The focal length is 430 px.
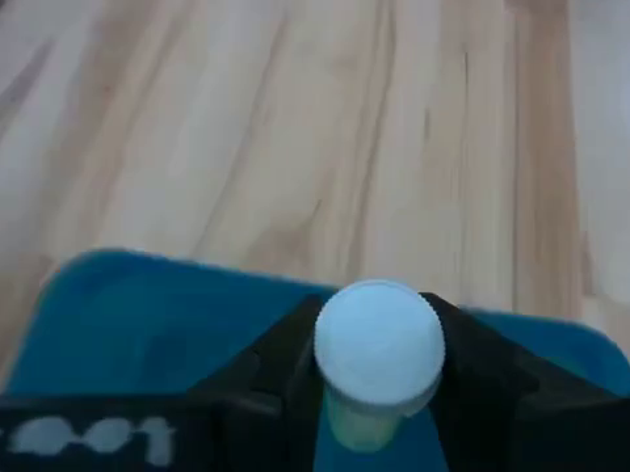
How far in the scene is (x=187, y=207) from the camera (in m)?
0.219

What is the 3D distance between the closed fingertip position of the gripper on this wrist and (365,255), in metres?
0.101

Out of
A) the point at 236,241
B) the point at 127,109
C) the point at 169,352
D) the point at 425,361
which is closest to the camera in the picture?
the point at 425,361

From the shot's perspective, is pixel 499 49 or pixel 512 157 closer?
pixel 512 157

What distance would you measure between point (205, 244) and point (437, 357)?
6.03 inches

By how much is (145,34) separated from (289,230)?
158mm

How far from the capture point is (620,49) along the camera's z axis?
10.21 inches

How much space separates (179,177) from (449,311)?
173 millimetres

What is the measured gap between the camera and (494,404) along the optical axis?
2.47 inches

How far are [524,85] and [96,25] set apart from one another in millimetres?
263

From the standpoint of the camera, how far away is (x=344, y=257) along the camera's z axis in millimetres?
208

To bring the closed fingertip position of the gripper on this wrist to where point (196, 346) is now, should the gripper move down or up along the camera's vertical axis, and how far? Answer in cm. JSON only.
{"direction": "down", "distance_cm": 2.9}

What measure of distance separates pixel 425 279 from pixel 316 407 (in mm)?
129

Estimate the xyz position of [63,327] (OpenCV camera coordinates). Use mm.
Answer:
(-81, 30, 141)

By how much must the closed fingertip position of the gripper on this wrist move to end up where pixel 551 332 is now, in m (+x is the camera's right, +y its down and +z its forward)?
(0.060, 0.011, 0.023)

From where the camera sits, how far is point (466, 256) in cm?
20.8

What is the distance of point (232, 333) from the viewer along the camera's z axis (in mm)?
192

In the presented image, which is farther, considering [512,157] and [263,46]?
[263,46]

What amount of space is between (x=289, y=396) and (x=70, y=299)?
4.28 inches

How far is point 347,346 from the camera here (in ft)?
0.265

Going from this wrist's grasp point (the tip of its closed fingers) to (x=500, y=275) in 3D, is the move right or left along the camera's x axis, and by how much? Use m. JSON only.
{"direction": "right", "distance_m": 0.076}

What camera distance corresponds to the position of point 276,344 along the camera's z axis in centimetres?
7.7

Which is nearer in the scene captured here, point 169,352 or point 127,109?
point 169,352

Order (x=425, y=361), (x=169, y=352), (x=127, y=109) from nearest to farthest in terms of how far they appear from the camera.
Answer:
1. (x=425, y=361)
2. (x=169, y=352)
3. (x=127, y=109)

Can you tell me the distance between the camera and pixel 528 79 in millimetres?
251

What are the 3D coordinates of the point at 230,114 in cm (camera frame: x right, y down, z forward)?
(-4.7, -6.8, 24.1)

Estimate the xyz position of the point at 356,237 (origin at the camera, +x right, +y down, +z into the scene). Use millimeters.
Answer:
(21, 1, 212)
